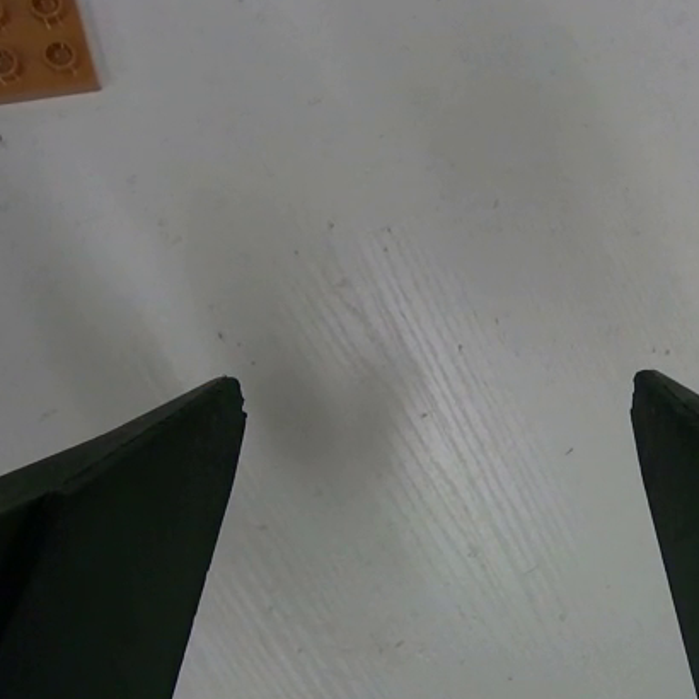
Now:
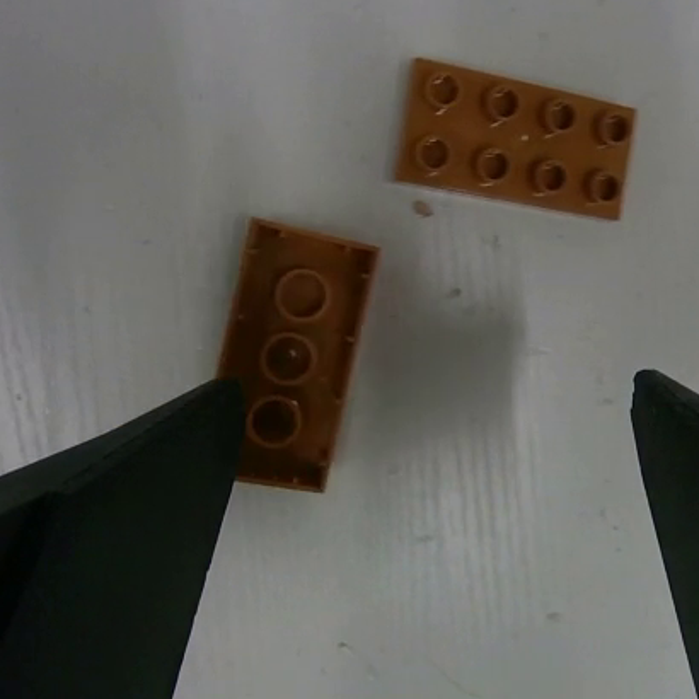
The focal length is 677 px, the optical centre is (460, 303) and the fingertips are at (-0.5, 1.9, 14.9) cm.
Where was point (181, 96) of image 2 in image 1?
out of view
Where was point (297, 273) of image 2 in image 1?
out of view
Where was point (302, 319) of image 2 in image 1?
out of view
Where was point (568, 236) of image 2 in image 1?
[69, 113]
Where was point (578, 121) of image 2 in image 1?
[12, 11]
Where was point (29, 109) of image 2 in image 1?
out of view
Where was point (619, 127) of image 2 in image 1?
[55, 3]
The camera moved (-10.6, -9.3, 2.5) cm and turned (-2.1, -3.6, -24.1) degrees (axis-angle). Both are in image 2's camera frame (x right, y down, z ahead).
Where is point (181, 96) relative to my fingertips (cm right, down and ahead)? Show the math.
In image 1: out of view, so can't triangulate
Depth by eye ≈ 16.3 cm
Right of the camera = (x - centre x) × depth / focal length = (181 - 460) × 16.3 / 677 = -6.7 cm
Down from the camera = (y - centre y) × depth / focal length = (96 - 303) × 16.3 / 677 = -5.0 cm
Offset = (right, down, depth) - fingertips = (-6.7, -5.0, 16.3) - (-0.5, 1.9, 14.9) = (-6.2, -6.9, 1.4) cm
Between the fingers? no
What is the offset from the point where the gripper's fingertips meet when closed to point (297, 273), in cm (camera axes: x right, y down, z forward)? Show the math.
In image 1: out of view, so can't triangulate
Depth by eye ≈ 16.4 cm
Right of the camera = (x - centre x) × depth / focal length = (297 - 460) × 16.4 / 677 = -3.9 cm
Down from the camera = (y - centre y) × depth / focal length = (273 - 303) × 16.4 / 677 = -0.7 cm
Offset = (right, down, depth) - fingertips = (-3.9, -0.7, 16.4) - (-0.5, 1.9, 14.9) = (-3.4, -2.6, 1.5) cm
Between the fingers? no
